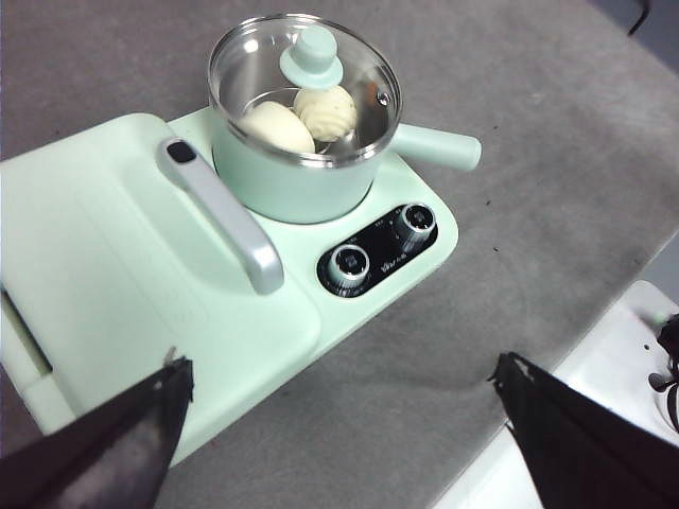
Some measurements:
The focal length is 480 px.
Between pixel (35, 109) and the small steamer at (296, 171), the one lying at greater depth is pixel (35, 109).
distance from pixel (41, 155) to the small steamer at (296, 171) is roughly one hundred ninety-five millimetres
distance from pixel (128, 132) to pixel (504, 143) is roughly four hundred forty-three millimetres
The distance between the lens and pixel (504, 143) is six hundred twenty millimetres.
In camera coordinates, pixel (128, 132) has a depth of three hundred ninety-five millimetres.
